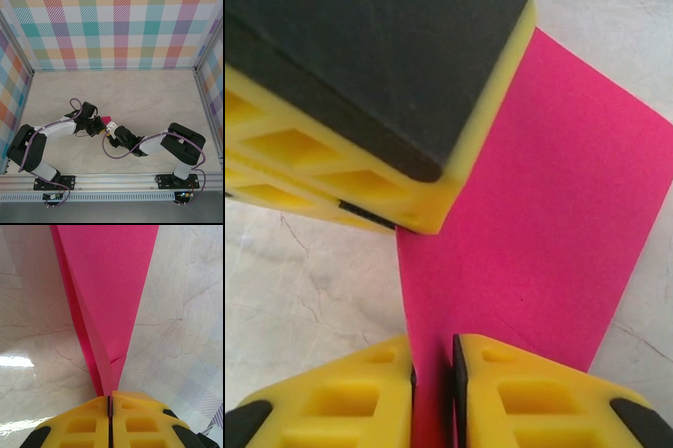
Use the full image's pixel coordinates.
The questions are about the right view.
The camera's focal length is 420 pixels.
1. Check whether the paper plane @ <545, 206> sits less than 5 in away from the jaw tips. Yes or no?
yes
